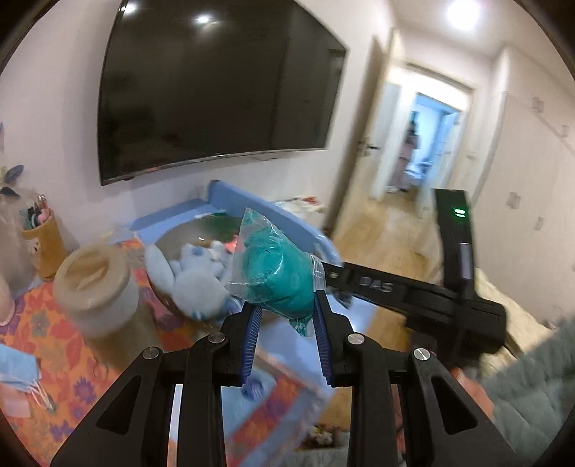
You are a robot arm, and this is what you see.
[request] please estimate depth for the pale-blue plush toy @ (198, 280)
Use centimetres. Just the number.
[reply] 26.7
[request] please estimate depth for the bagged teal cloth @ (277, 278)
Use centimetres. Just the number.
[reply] 9.1
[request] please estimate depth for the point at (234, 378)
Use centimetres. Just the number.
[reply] 6.3
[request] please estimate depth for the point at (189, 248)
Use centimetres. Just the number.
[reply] 31.1
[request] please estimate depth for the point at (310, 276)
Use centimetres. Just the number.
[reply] 11.3
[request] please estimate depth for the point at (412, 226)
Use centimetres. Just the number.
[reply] 316.1
